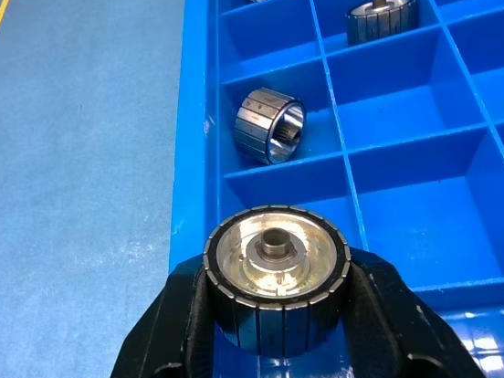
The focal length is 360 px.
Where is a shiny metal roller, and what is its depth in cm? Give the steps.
Position in the image: (269, 122)
Opposite edges: (258, 159), (280, 93)
Size in the image = √((280 - 258)² + (159 - 93)²) = 70 px
Actual size ≈ 3.2 cm
Depth = focal length × actual size / size in the image = 360 × 3.2 / 70 = 16.5 cm
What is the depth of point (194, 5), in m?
0.183
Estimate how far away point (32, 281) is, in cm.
20.7
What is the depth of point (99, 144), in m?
0.242
